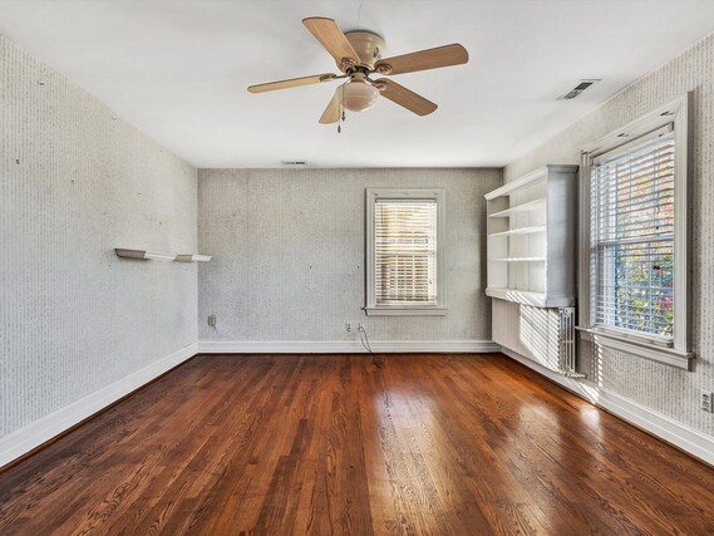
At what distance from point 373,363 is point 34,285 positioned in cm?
317

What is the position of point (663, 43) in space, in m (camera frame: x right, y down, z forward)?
(1.79, -1.31, 2.16)

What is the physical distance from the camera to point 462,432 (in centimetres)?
248

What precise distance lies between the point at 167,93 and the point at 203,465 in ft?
8.40

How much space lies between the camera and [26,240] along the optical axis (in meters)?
2.20

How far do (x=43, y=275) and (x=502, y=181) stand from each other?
4.76m

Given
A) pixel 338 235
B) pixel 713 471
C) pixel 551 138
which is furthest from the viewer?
pixel 338 235

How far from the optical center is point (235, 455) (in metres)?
2.17

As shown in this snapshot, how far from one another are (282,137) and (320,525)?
317cm

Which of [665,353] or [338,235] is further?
[338,235]

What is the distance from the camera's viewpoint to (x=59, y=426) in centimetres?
243

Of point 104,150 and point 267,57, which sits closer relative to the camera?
point 267,57

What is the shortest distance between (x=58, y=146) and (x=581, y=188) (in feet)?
13.2

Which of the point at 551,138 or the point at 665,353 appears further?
the point at 551,138

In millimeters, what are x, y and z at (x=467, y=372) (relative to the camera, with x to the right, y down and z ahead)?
(1179, 1113, 3921)

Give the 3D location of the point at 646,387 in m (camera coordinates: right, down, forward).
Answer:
(1.99, 0.82, 2.53)

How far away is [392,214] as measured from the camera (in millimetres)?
4815

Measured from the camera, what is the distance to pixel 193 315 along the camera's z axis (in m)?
4.64

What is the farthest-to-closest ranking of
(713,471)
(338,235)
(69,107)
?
(338,235)
(69,107)
(713,471)

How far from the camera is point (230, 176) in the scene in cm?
476

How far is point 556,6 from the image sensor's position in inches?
72.2

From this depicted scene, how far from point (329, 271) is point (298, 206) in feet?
3.09

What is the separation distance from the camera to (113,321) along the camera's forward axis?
9.95 feet
